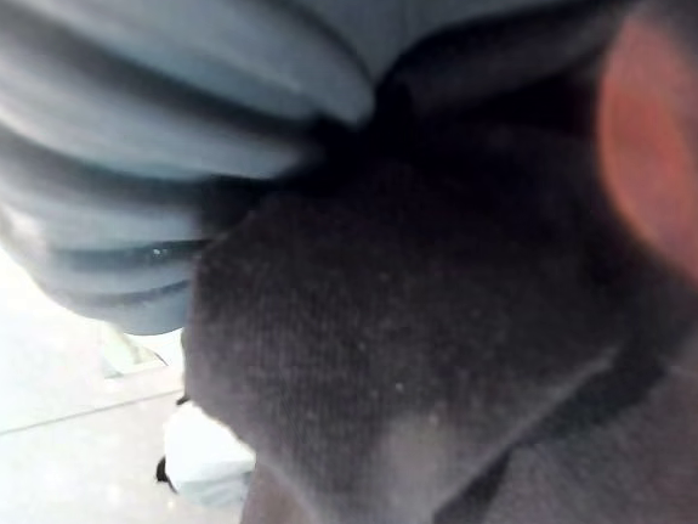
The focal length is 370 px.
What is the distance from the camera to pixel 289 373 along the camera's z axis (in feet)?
0.20

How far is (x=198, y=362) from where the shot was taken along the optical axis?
63 mm

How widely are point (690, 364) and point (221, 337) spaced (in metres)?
0.08

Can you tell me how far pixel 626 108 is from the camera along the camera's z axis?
2.03 inches

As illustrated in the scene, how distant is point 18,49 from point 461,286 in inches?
2.38

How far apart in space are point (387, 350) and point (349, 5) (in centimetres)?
4.9

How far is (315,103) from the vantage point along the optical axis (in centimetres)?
5.1

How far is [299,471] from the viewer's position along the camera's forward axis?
0.06 metres

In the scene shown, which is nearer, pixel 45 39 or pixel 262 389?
pixel 45 39

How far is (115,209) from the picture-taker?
5.8 centimetres

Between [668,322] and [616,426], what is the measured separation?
19 millimetres

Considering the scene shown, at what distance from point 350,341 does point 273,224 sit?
0.02 metres

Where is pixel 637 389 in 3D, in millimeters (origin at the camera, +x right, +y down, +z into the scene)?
(49, 22, 61)

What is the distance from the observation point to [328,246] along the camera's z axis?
0.06m

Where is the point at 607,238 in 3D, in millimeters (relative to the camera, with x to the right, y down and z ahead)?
(43, -4, 62)

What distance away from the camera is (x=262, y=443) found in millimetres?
62

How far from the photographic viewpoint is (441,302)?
61 mm

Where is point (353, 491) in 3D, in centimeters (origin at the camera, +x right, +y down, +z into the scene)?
(0.1, 3.8, 5.8)

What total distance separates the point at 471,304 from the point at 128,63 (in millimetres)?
55

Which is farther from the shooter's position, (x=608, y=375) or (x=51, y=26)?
(x=608, y=375)
